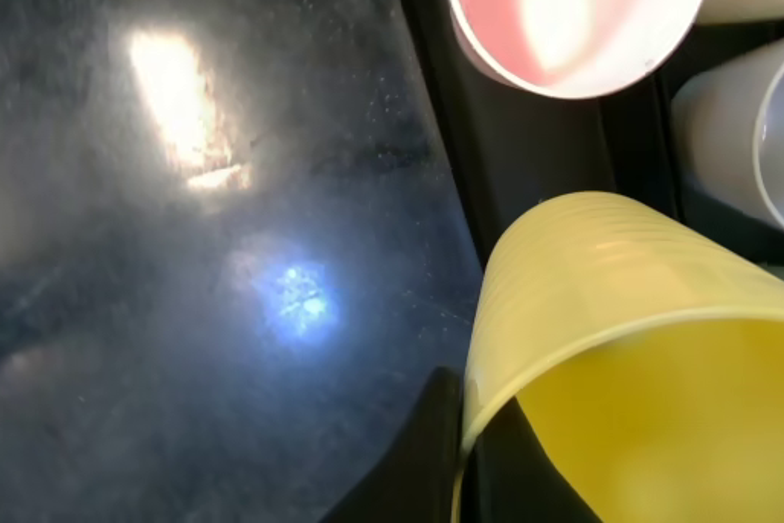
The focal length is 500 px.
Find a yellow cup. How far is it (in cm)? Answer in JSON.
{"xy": [722, 407], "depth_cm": 10.5}
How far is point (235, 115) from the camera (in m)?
0.221
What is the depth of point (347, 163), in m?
0.230
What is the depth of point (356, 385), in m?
0.256
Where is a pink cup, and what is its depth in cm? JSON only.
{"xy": [566, 35], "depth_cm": 22.1}
